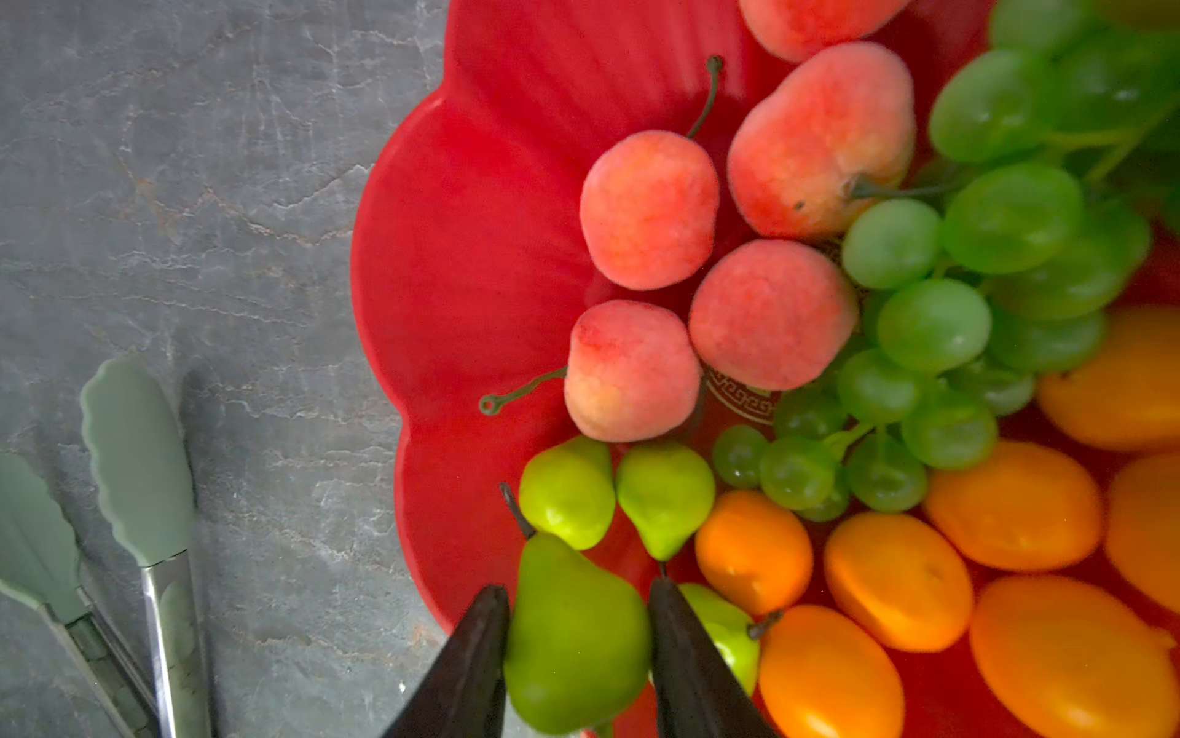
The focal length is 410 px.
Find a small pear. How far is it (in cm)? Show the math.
Position in the image: (567, 480)
Edges: (528, 463), (614, 509)
Apparent size = √((614 − 528)² + (509 − 463)²) = 98 px
True size ≈ 3.0 cm
Depth = focal length × true size / apparent size = 410 × 3.0 / 98 = 12.6 cm
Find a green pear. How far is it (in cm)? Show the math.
Position in the image: (579, 631)
Edges: (510, 627), (651, 651)
Apparent size = √((651 − 510)² + (651 − 627)²) = 143 px
True size ≈ 2.7 cm
Depth = focal length × true size / apparent size = 410 × 2.7 / 143 = 7.7 cm
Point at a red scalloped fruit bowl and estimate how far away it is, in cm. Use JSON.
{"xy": [477, 280], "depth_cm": 13.5}
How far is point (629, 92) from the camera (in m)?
0.129
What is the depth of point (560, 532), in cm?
12.3
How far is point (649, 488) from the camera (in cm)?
12.3
